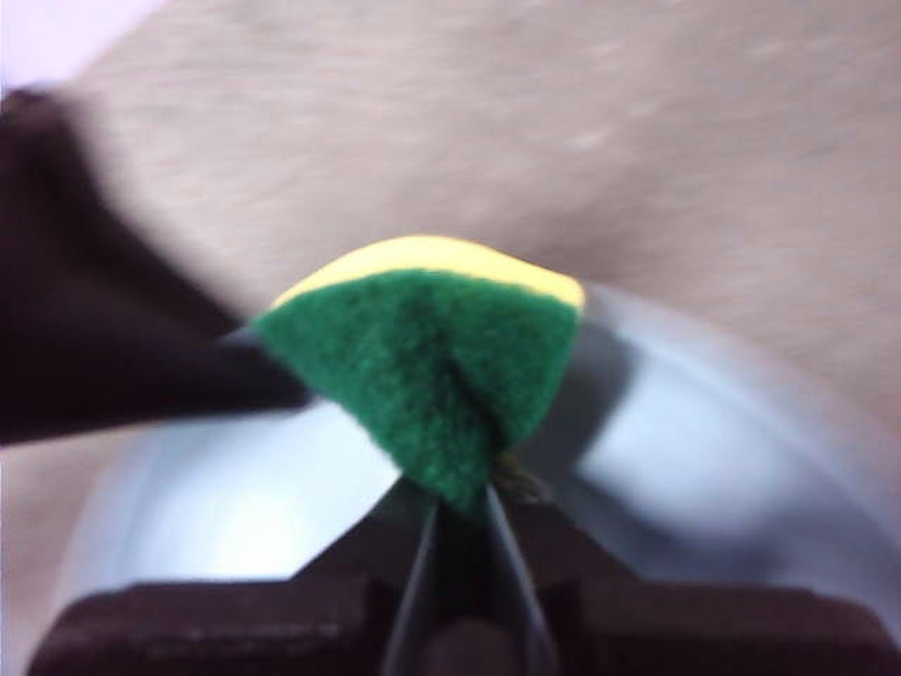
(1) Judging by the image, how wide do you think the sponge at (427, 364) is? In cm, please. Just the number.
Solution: 5.0
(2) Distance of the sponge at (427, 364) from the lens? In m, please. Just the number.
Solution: 0.103
